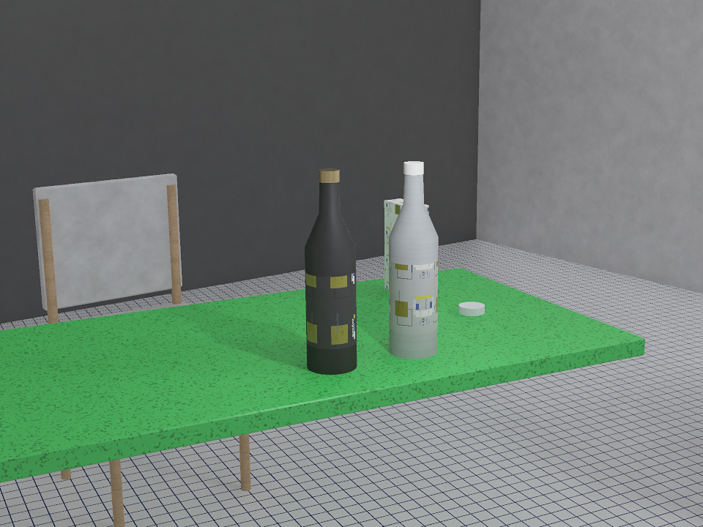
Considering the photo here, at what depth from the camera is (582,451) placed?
308.1cm

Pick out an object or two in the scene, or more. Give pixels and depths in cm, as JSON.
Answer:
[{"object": "cap", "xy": [471, 309], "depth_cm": 179.4}]

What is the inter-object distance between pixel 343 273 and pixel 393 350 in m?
0.182

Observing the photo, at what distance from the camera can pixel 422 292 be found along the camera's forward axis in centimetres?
155.0

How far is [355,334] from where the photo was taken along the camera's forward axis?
152.0cm

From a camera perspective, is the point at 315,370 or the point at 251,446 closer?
the point at 315,370

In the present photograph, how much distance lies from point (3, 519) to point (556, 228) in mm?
3597

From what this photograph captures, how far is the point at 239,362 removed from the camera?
61.59 inches

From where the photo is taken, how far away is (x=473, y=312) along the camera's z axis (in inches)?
70.65

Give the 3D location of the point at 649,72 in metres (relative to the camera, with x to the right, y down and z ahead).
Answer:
(1.435, -0.920, 4.889)

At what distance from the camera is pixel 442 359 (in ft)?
5.156

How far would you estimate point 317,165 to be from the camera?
5.293 metres

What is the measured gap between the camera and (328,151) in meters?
5.317

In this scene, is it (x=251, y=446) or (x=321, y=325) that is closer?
(x=321, y=325)

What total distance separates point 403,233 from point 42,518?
164.1 centimetres

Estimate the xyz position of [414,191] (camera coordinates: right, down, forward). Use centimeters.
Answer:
(9.5, -10.9, 153.4)

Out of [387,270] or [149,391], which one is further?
[387,270]

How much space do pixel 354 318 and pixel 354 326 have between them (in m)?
0.013
